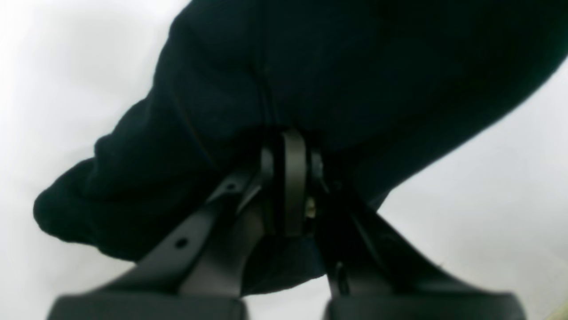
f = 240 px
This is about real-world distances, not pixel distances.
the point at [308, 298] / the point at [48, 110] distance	0.173 m
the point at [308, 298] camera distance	0.149 m
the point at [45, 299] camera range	0.174 m
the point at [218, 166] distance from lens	0.107 m
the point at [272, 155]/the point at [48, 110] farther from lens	the point at [48, 110]
